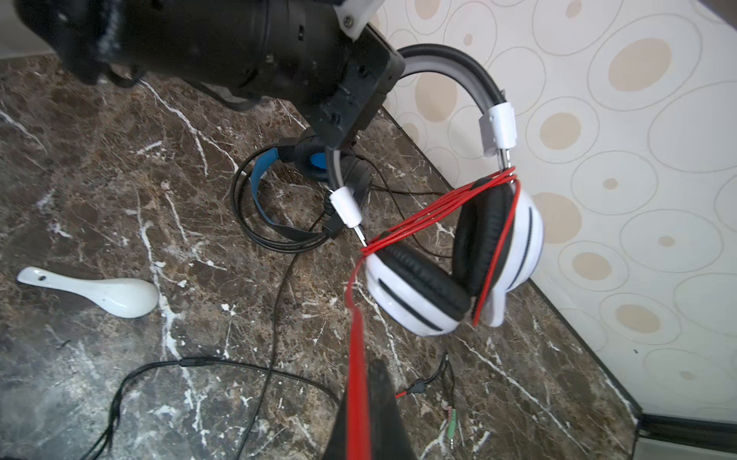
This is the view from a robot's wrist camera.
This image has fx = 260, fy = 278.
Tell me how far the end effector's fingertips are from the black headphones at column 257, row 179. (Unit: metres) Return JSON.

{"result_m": 0.384}

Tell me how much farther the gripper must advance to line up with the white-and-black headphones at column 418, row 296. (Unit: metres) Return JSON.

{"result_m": 0.094}

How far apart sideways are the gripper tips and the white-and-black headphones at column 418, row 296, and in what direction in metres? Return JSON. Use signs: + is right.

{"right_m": 0.041}

